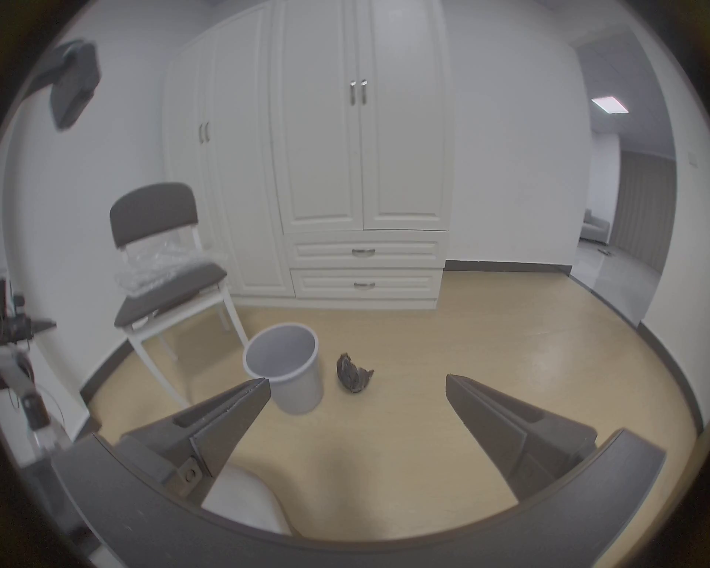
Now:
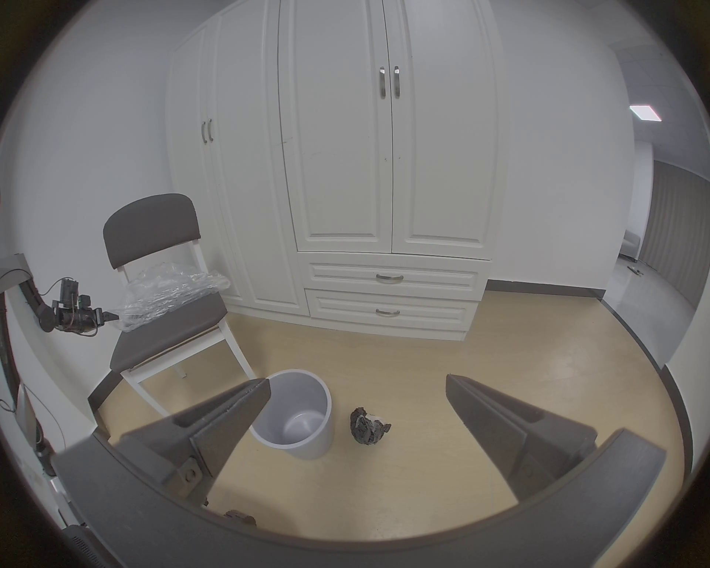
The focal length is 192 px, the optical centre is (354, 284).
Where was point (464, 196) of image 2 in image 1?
[419, 179]
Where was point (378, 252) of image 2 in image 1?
[353, 230]
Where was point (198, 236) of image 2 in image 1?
[195, 221]
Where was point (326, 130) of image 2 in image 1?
[307, 131]
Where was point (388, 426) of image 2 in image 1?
[372, 372]
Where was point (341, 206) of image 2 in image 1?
[320, 193]
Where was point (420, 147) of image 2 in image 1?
[382, 142]
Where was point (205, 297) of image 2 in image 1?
[203, 267]
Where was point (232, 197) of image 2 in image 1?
[225, 190]
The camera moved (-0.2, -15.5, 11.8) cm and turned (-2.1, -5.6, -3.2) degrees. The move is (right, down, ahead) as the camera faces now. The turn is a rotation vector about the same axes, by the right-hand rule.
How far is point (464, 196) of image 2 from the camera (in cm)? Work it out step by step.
Match in image 1: (419, 179)
Lens distortion: too large to triangulate
Depth by eye ≈ 56.4 cm
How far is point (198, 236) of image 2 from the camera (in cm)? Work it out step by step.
Match in image 1: (195, 221)
Lens distortion: too large to triangulate
Depth by eye ≈ 61.6 cm
